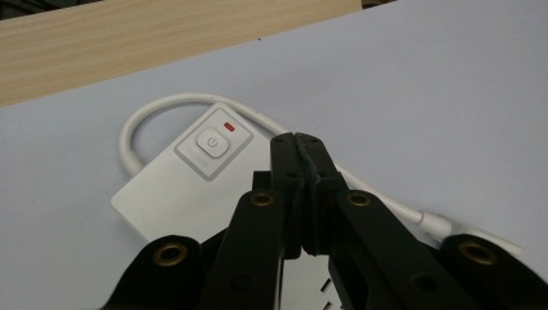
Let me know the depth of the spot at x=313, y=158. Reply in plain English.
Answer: Estimated at 3.5 inches.
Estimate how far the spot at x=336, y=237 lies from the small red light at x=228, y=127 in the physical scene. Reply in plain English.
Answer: Looks like 4.2 inches.
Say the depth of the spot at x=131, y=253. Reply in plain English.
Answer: 6.3 inches.
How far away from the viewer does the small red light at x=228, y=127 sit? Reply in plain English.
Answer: Depth: 6.5 inches.
